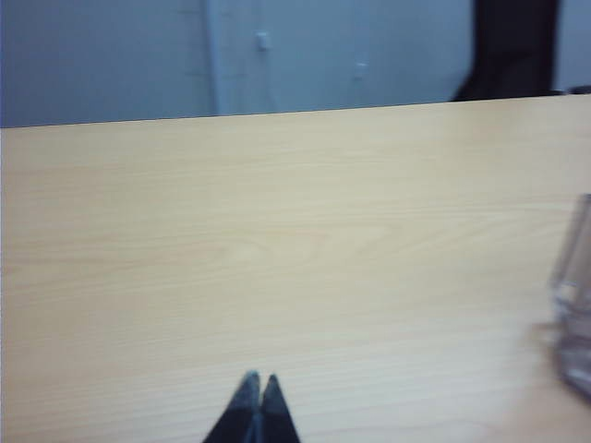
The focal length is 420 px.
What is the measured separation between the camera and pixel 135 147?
1.911 feet

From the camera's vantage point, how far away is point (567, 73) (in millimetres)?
1918

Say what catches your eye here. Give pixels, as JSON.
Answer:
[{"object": "blurred clear vessel", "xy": [573, 305]}]

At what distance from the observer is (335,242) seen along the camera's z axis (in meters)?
0.39

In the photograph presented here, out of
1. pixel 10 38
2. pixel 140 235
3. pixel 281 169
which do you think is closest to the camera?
pixel 140 235

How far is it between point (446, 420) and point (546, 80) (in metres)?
1.32

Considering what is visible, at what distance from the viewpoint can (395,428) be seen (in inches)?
9.20

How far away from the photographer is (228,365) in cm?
27.1

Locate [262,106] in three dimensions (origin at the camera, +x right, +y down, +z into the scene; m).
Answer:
(-0.181, -0.515, 1.860)

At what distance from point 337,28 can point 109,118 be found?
1027mm

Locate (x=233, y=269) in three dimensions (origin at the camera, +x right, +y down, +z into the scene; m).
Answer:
(-0.059, 0.040, 0.354)

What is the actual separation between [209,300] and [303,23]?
163.7 centimetres

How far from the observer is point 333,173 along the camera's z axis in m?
0.51

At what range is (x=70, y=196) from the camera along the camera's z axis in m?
0.47

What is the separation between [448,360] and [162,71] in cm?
174.2

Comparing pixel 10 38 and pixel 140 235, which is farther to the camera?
pixel 10 38

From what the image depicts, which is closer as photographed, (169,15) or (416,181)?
(416,181)

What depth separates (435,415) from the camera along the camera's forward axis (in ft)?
0.79
